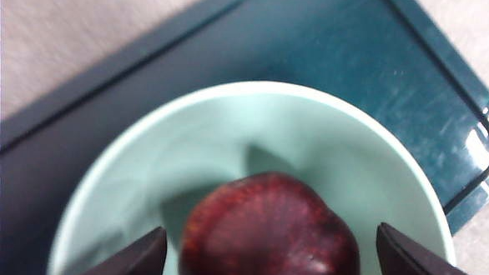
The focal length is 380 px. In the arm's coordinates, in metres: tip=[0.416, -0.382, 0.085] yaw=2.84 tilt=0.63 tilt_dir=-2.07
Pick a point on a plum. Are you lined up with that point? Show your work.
Plum: at (269, 259)
Going straight down, the gripper lands at: (276, 235)
Offset right in the picture ≈ -0.005 m
Offset up in the picture ≈ -0.007 m
Picture right, in the arm's axes = (cos(yaw), sin(yaw)) = (cos(2.84), sin(2.84)) = (-0.955, 0.297)
Picture up, in the arm's axes = (-sin(yaw), cos(yaw)) = (-0.297, -0.955)
Move = offset right × picture right + offset up × picture up = -0.005 × (-0.955, 0.297) + (-0.007) × (-0.297, -0.955) = (0.007, 0.005) m
Target = tip + move = (0.416, -0.382) + (0.007, 0.005) = (0.423, -0.377) m
Length of the move = √(0.007² + 0.005²) = 0.009 m
Lined up (within 0.02 m)? 0.009 < 0.02, so yes
